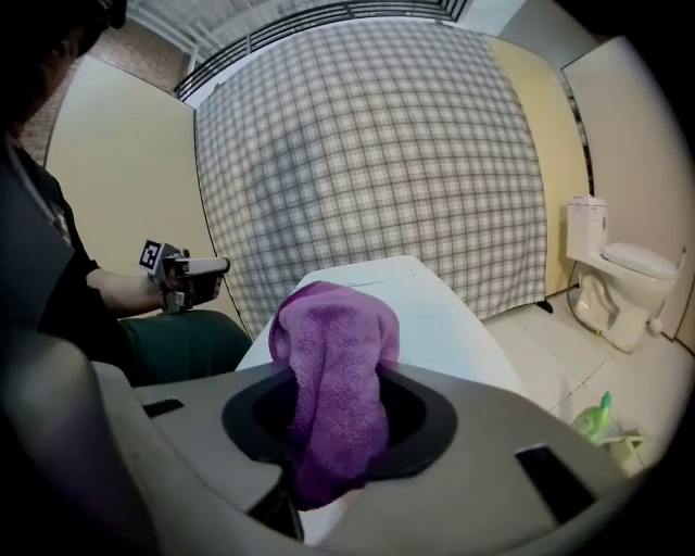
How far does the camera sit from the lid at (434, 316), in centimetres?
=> 25
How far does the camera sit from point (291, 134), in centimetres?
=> 56
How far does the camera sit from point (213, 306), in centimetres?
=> 82
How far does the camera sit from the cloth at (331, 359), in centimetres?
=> 8
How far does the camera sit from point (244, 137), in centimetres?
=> 59
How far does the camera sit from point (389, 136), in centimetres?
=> 53
